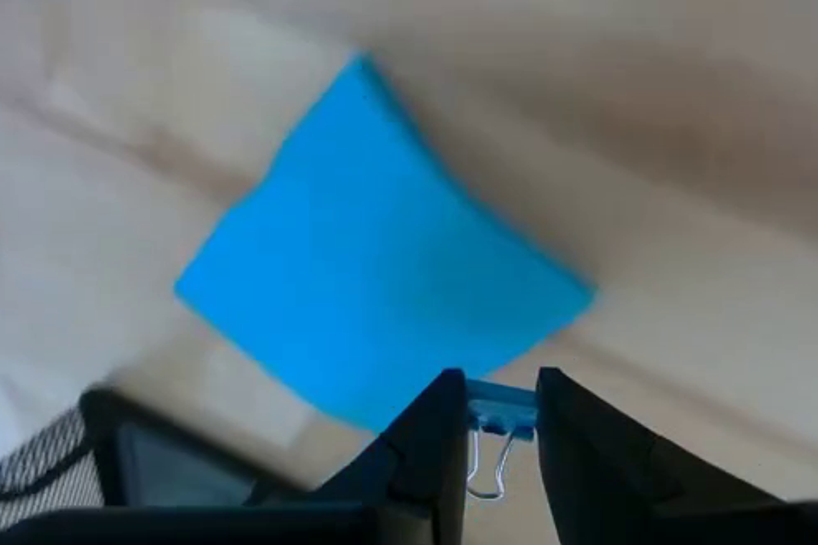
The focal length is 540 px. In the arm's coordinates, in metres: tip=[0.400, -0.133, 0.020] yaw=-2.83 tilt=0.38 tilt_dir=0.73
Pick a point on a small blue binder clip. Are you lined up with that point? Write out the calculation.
Small blue binder clip: pixel (499, 413)
Where the gripper would land: (495, 386)
Offset right in the picture ≈ 0.003 m
Offset up in the picture ≈ 0.000 m
Picture right, in the arm's axes = (cos(yaw), sin(yaw)) = (cos(-2.83), sin(-2.83)) = (-0.952, -0.307)
Picture up, in the arm's axes = (-sin(yaw), cos(yaw)) = (0.307, -0.952)
Move = offset right · picture right + offset up · picture up = 0.003 · (-0.952, -0.307) + 0.000 · (0.307, -0.952) = (-0.003, -0.001) m
New position = tip + move = (0.400, -0.133) + (-0.003, -0.001) = (0.397, -0.134) m
Length of the move = √((-0.003)² + (-0.001)²) = 0.003 m
Lined up (within 0.02 m)? 0.003 < 0.02, so yes
